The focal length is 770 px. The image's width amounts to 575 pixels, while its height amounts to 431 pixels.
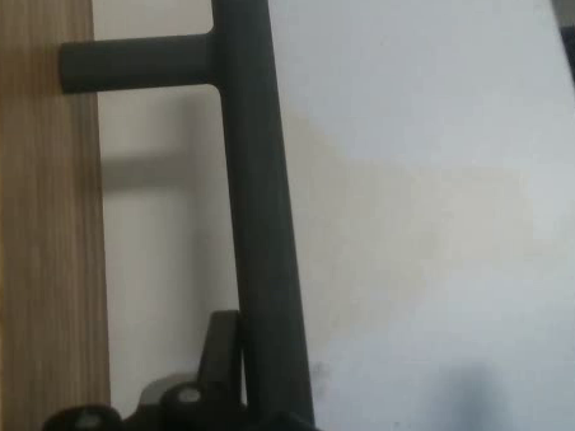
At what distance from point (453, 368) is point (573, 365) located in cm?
3.9

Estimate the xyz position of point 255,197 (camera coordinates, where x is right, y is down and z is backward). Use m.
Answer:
(-0.008, -0.004, -0.179)

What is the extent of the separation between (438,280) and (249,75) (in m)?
0.11

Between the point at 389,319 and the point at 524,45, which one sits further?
the point at 524,45

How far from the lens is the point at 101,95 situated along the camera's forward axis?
269mm

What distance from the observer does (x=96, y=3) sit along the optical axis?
27.7 cm

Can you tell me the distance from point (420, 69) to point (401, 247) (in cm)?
6.6

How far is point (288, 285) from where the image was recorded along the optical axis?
17.5 centimetres

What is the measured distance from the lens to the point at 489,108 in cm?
27.5

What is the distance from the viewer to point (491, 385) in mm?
252

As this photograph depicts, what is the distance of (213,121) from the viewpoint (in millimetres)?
270

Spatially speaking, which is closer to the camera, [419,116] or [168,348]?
[168,348]

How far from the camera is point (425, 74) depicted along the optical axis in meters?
0.28

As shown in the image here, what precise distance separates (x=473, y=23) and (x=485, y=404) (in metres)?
0.14

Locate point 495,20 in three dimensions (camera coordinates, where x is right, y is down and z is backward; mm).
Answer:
(76, -71, -284)

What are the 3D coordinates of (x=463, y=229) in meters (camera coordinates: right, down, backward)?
(0.060, 0.005, -0.264)

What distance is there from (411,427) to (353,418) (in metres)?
0.02

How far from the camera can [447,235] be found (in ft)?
0.86

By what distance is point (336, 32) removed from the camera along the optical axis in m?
0.28

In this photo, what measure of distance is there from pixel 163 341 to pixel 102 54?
0.10 metres
